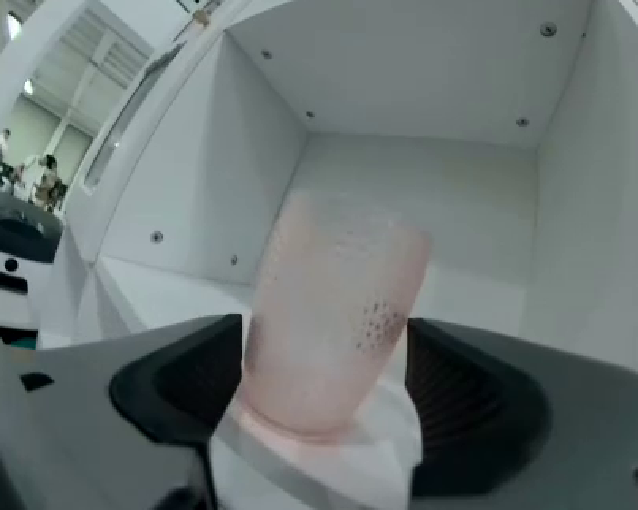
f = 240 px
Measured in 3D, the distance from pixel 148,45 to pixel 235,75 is 186.0cm.
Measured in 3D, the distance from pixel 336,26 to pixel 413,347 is 27.9cm.
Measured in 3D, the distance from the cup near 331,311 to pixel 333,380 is 2.7cm.
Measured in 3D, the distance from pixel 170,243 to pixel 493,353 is 30.2cm.
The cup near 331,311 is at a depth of 8.0cm.
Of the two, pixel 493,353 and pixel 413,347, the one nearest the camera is pixel 493,353.
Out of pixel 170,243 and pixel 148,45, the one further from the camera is pixel 148,45.
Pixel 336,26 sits 17.4cm from the camera.
